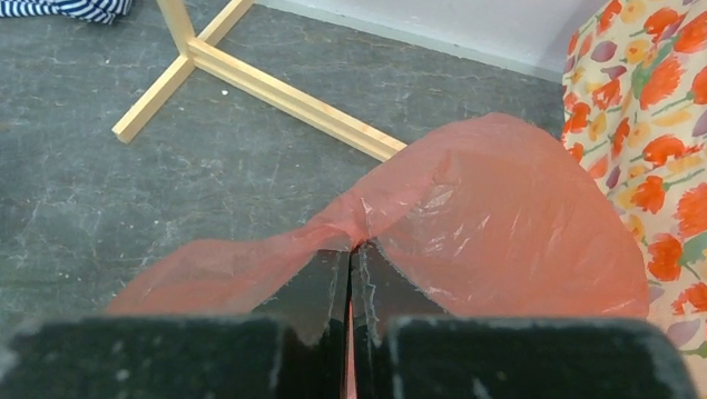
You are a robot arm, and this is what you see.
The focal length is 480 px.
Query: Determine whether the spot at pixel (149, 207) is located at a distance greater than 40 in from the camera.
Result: no
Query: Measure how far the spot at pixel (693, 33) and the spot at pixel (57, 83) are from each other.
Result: 26.0 in
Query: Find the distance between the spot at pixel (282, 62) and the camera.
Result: 24.0 in
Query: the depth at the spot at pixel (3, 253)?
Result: 19.7 in
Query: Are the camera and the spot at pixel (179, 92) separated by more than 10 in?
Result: yes
